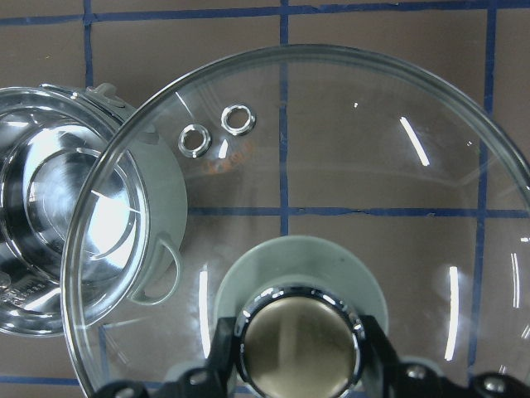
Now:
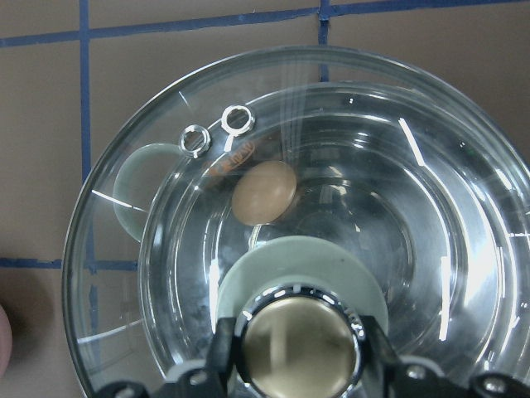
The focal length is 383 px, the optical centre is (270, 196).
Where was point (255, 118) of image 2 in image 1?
moved
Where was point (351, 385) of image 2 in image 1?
moved
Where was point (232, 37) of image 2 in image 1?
[21, 35]
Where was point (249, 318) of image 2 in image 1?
moved
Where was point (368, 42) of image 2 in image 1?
[119, 43]
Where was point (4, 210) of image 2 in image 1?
out of view
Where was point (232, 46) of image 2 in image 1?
[22, 42]
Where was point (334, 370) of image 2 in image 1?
moved
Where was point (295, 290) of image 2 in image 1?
moved
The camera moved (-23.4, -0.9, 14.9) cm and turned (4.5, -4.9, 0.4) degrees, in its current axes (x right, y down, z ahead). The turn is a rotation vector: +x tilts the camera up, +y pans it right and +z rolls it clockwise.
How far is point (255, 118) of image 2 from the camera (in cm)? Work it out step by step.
Same point in image 1: it moved, so can't triangulate
Estimated depth ≈ 21.2 cm
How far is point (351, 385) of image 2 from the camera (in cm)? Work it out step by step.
Same point in image 1: it moved, so can't triangulate
Estimated depth ≈ 12.7 cm
